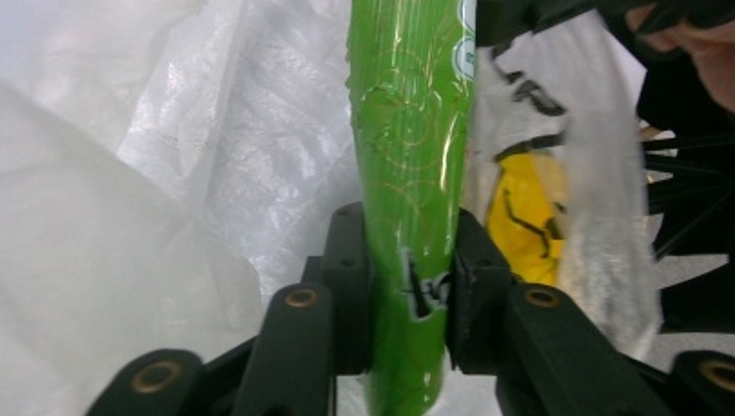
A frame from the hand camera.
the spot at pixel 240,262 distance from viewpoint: 16.1 cm
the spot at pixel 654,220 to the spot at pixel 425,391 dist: 143.6 cm
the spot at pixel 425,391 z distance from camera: 8.4 cm
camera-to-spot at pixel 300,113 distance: 18.8 cm
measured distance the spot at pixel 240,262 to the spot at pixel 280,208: 2.9 cm
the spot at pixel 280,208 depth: 17.4 cm
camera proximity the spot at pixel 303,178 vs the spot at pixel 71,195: the spot at pixel 71,195
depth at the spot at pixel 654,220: 122.3 cm
